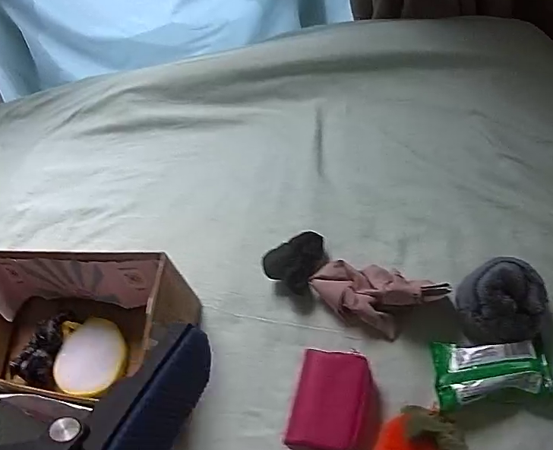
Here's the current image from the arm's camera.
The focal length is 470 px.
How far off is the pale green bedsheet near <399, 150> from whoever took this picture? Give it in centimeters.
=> approx. 60.1cm
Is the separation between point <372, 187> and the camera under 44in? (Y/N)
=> Y
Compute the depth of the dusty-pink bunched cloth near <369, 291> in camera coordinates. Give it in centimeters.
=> approx. 45.5cm
